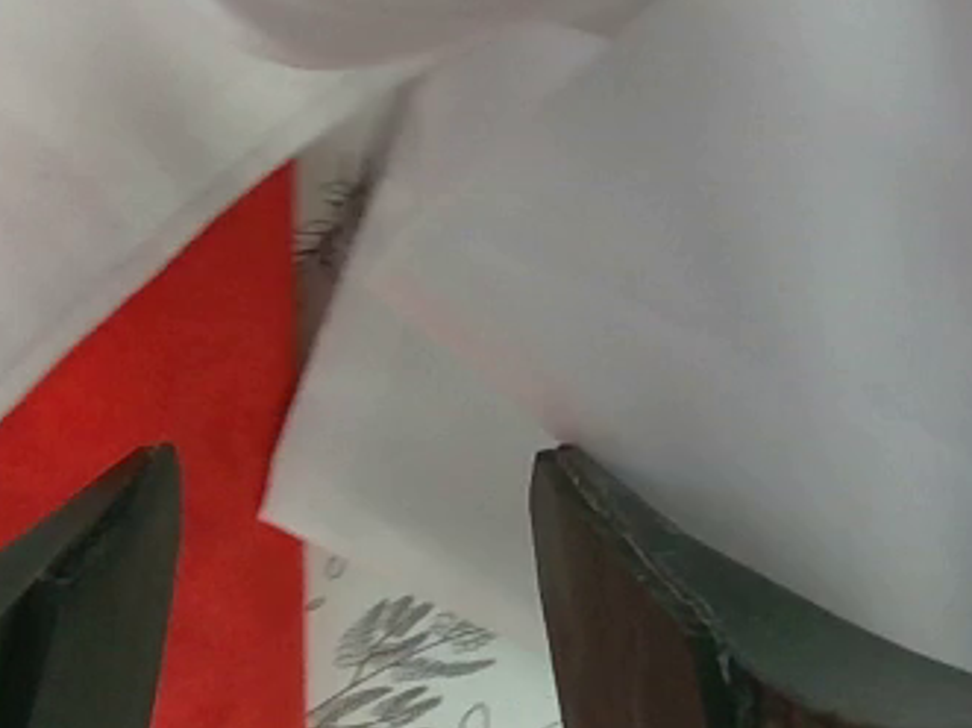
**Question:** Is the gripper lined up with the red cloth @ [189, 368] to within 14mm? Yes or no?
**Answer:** No

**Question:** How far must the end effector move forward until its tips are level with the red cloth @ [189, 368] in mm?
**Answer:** 33mm

